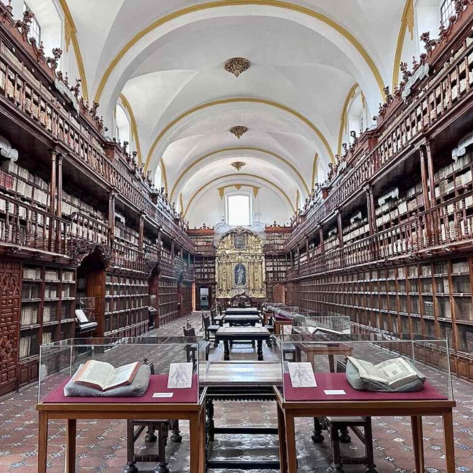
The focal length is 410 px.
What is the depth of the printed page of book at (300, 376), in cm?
269.5
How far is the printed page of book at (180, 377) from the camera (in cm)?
276.8
